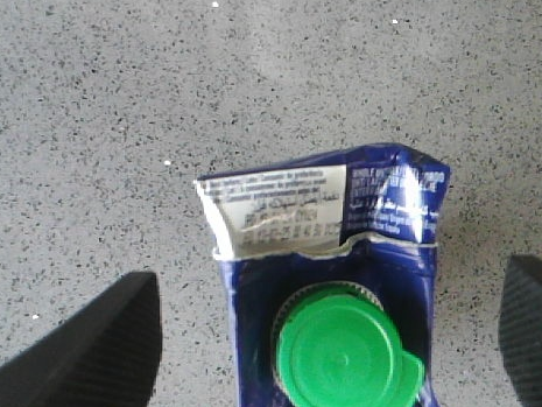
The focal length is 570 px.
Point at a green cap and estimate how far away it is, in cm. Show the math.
Pixel: (347, 372)
Opposite edges: (282, 327), (414, 400)
Apparent size = sqrt((414 - 282)^2 + (400 - 327)^2) = 151 px
Actual size ≈ 3.7 cm
Depth = focal length * actual size / apparent size = 570 * 3.7 / 151 = 14.0 cm
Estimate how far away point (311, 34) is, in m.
0.386
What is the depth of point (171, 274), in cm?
33.8
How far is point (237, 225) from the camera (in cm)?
15.0
